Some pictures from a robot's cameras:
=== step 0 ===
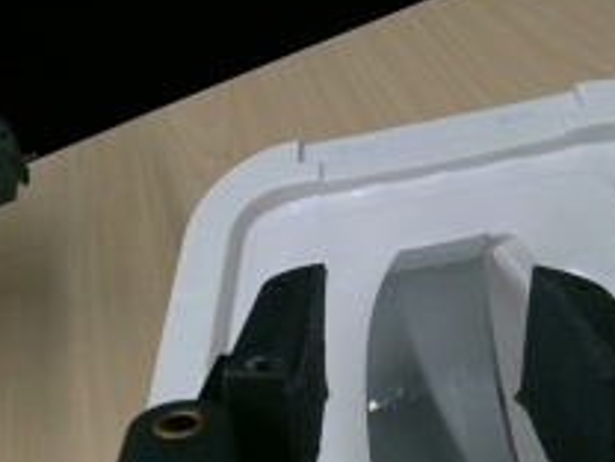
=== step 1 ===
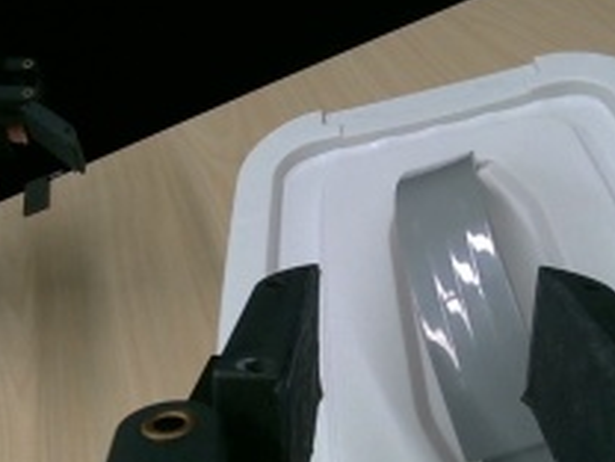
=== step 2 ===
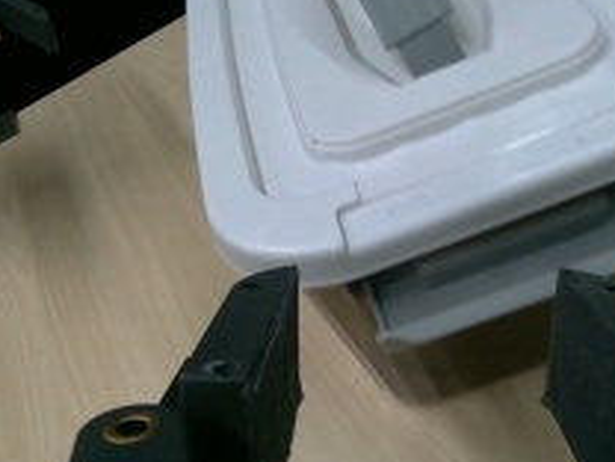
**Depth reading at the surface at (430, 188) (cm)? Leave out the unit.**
17.2

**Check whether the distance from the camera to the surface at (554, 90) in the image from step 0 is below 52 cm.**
Yes.

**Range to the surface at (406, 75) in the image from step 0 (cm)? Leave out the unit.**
45.4

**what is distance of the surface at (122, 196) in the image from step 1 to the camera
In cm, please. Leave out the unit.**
52.0

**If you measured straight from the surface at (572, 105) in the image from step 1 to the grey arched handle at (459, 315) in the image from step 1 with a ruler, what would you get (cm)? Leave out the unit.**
14.2

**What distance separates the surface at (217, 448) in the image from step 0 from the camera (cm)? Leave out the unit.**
6.5

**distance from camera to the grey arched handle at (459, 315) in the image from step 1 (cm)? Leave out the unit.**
16.7

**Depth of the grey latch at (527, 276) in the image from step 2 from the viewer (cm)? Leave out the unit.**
17.5

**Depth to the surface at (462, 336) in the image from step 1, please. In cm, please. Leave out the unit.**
16.3

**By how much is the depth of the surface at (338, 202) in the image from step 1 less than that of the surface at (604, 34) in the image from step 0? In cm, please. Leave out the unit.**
16.9

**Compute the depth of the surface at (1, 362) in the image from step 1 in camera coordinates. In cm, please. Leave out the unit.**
42.7

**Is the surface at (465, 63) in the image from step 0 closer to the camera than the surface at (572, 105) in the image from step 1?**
No.

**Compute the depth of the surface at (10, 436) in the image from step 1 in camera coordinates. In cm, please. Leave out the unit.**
38.2

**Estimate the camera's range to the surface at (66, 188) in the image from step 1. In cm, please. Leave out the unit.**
55.2

